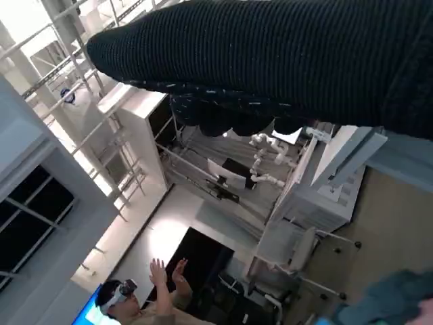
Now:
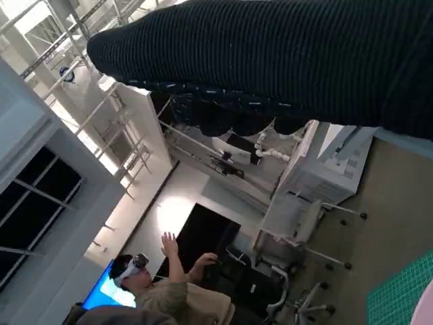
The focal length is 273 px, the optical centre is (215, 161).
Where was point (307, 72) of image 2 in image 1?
on the gripper
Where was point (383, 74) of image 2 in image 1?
on the gripper
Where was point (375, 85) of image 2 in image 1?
on the gripper
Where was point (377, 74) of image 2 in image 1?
on the gripper
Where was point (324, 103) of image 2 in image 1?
on the gripper
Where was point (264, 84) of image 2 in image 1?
on the gripper
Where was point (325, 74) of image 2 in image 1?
on the gripper
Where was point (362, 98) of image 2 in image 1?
on the gripper
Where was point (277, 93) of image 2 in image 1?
on the gripper
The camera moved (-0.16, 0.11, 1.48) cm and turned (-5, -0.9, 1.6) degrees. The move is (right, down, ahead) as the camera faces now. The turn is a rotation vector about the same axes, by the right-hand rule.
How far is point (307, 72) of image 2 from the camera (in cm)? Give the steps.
In image 1: it moves with the camera, so can't triangulate
Depth by eye ~ 6.9 cm
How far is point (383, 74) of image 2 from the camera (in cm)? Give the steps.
In image 1: it moves with the camera, so can't triangulate
Depth by eye ~ 6.1 cm
